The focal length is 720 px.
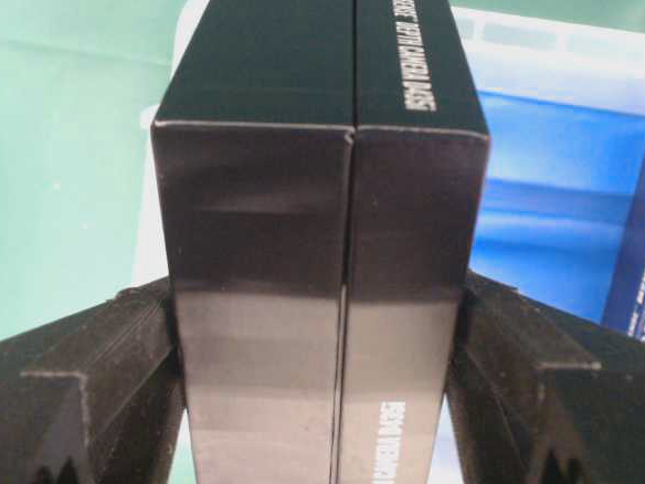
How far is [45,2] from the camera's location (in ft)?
1.467

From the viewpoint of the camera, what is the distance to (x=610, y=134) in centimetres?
39.2

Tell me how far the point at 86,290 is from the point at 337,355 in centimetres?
38.5

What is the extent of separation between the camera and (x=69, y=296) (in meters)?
0.479

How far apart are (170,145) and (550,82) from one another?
30.5 centimetres

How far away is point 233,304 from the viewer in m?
0.120

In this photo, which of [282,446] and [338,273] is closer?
[338,273]

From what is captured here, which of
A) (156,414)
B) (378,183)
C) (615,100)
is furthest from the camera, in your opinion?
(615,100)

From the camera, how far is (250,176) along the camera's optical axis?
0.105m

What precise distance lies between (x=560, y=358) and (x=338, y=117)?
1.79 inches

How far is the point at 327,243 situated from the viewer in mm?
112

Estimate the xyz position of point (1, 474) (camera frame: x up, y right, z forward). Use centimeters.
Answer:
(-2.5, -3.5, 7.7)

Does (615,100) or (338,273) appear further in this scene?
(615,100)

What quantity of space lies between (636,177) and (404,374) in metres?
0.313

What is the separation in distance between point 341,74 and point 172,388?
65 mm

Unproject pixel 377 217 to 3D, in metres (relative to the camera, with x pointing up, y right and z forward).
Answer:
(0.004, 0.008, 0.109)

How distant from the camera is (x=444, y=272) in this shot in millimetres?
115

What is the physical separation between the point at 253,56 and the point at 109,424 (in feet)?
0.203

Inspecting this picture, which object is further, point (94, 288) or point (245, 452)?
point (94, 288)

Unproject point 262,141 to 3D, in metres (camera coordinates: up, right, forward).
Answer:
(0.014, -0.008, 0.102)

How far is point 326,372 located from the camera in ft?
0.423

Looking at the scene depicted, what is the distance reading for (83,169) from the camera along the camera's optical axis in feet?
1.514

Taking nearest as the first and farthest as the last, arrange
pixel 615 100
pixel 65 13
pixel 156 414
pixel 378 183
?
pixel 378 183 < pixel 156 414 < pixel 615 100 < pixel 65 13
